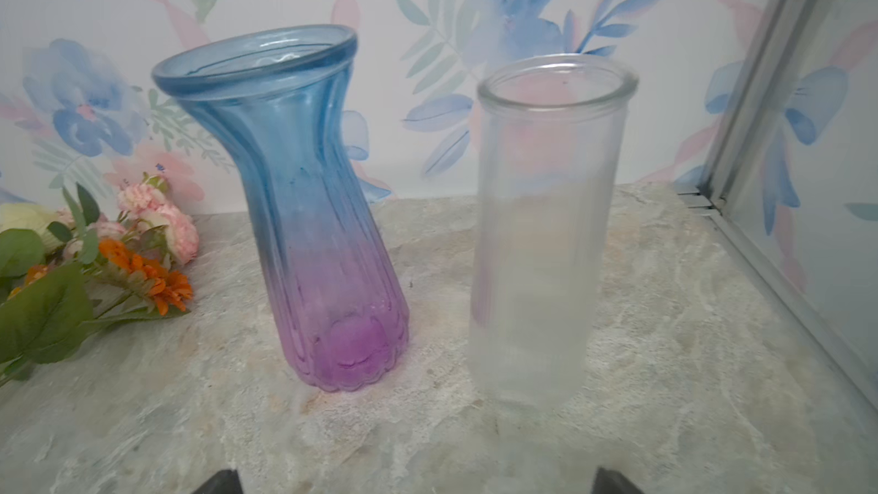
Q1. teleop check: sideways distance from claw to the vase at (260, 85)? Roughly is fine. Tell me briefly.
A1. About 0.06 m left.

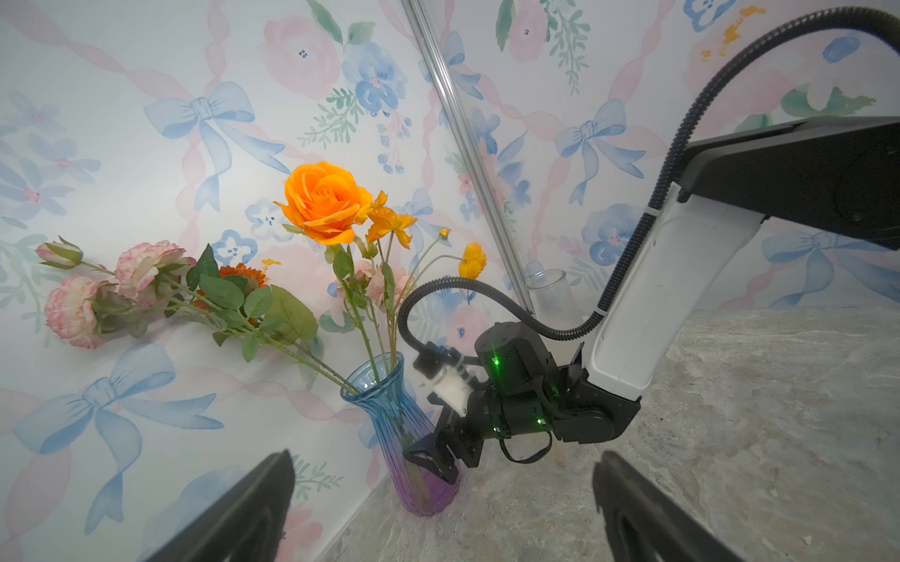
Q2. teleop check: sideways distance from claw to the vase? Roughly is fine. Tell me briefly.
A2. About 0.06 m left.

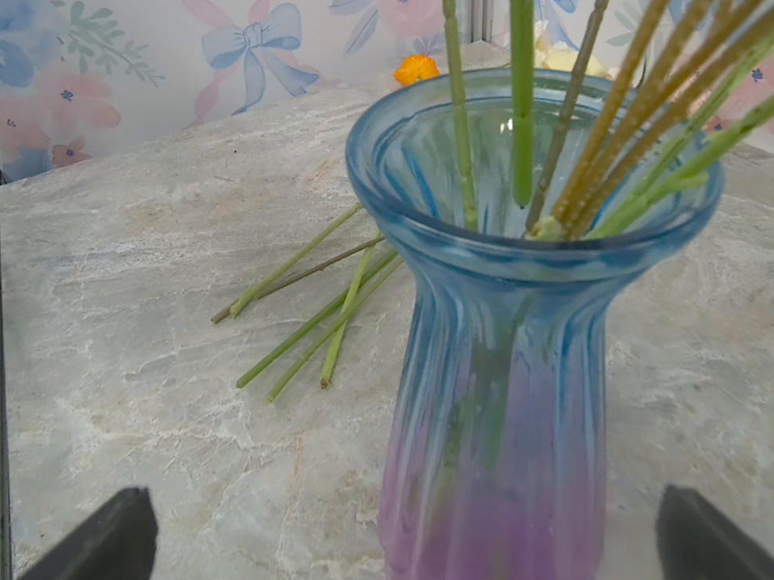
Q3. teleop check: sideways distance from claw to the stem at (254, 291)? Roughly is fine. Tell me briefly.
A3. About 0.12 m left.

